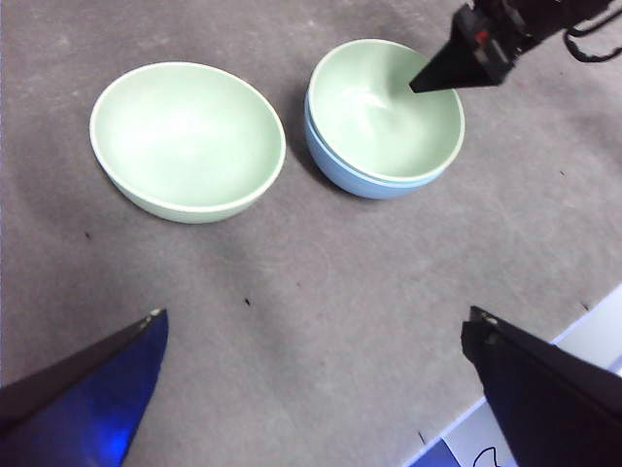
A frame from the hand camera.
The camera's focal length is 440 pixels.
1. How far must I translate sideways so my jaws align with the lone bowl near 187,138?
Left 11.2 cm.
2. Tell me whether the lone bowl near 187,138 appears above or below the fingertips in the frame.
Above.
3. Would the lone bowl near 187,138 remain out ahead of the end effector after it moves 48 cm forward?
No.
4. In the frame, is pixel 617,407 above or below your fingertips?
Below.
